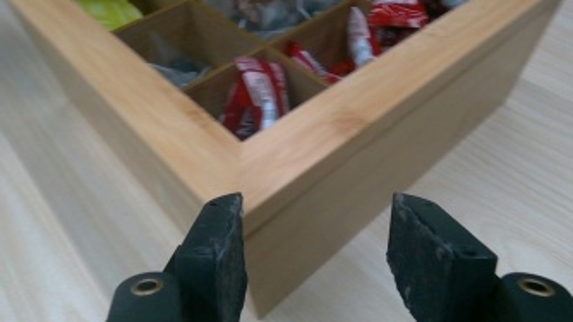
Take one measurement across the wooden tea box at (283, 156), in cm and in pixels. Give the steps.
Actual span ≈ 13.1 cm
Endpoints: (283, 35), (283, 297)
Span in pixels = 297 - 35 = 262 px
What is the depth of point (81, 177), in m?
0.238
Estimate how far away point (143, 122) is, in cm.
13.6
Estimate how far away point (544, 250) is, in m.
0.195
